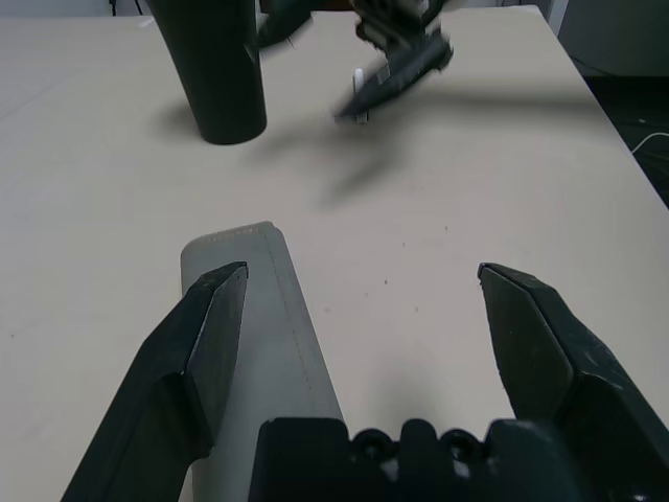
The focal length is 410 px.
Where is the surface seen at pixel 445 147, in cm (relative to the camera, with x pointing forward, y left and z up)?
(32.1, -8.6, 8.2)

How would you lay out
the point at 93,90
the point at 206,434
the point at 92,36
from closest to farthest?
the point at 206,434, the point at 93,90, the point at 92,36

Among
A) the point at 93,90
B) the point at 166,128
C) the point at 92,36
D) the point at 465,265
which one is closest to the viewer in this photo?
the point at 465,265

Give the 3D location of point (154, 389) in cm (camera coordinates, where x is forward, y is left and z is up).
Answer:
(7.3, 3.3, -2.5)

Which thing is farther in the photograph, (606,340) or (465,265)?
(465,265)

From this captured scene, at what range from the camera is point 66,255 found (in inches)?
10.22

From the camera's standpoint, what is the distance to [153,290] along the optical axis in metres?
0.234

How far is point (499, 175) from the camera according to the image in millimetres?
290

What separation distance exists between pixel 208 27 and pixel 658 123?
193.8cm

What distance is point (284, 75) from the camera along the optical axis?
44.5 cm

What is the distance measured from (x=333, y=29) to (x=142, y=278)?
17.86 inches

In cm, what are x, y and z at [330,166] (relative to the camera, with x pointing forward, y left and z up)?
(31.3, 0.4, 6.5)

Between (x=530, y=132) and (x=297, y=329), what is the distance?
0.863 feet

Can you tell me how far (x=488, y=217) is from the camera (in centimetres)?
25.9

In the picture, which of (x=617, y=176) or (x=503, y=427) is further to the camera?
(x=617, y=176)

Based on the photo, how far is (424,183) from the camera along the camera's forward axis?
11.39 inches

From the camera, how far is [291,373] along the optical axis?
0.540 feet

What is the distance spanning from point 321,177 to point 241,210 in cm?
6.4

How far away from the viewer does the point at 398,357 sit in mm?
193

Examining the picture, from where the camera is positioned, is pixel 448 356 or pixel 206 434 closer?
pixel 206 434

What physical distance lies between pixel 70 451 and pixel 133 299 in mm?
82

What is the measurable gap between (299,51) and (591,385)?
507mm

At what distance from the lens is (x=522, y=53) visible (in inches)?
17.54
